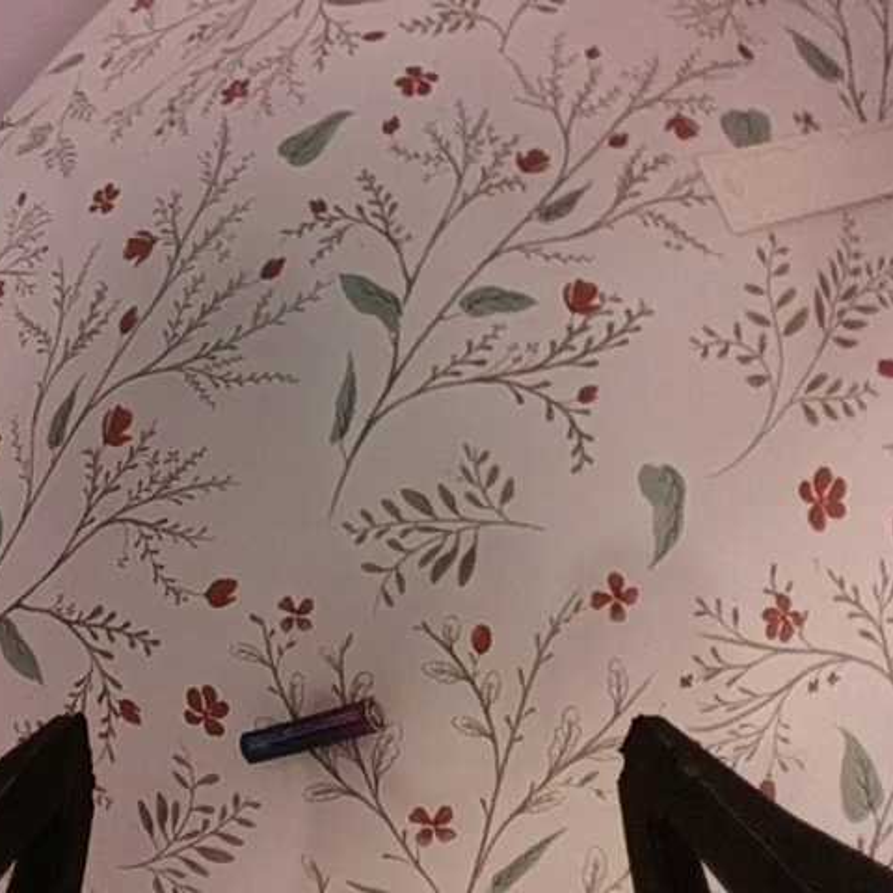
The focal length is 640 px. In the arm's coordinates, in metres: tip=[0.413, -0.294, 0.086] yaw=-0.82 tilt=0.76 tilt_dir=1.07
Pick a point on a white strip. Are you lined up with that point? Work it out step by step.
White strip: pixel (767, 185)
Spot straight below the gripper: (438, 694)
Error right in the image ≈ 0.119 m
Error up in the image ≈ 0.149 m
Image right, in the arm's axes = (cos(yaw), sin(yaw)) = (cos(-0.82), sin(-0.82)) = (0.682, -0.731)
Image up, in the arm's axes = (-sin(yaw), cos(yaw)) = (0.731, 0.682)
Move = error right * image right + error up * image up = 0.119 * (0.682, -0.731) + 0.149 * (0.731, 0.682) = (0.190, 0.015) m
Target = tip + move = (0.413, -0.294) + (0.190, 0.015) = (0.603, -0.279) m
Distance to move = sqrt(0.190^2 + 0.015^2) = 0.191 m
Lined up (within 0.02 m)? 0.191 >= 0.02, so no
